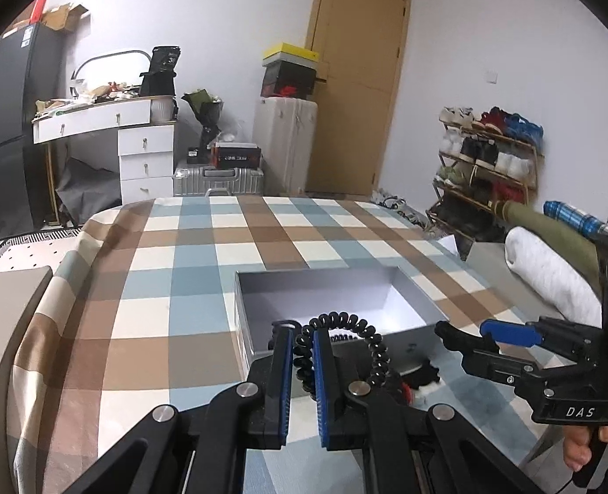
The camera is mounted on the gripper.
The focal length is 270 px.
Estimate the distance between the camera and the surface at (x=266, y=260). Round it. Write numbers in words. thirty-eight centimetres
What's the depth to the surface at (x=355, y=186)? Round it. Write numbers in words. two hundred thirty-nine centimetres
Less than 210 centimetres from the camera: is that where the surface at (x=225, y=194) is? yes
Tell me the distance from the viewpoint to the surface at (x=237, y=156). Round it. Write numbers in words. one hundred twenty-eight centimetres
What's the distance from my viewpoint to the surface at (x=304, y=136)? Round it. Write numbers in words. one hundred fifty-two centimetres
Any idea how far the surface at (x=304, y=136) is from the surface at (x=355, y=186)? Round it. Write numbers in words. ninety-nine centimetres
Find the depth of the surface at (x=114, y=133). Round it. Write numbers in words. one hundred forty-five centimetres
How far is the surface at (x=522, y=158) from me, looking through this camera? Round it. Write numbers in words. one hundred four centimetres
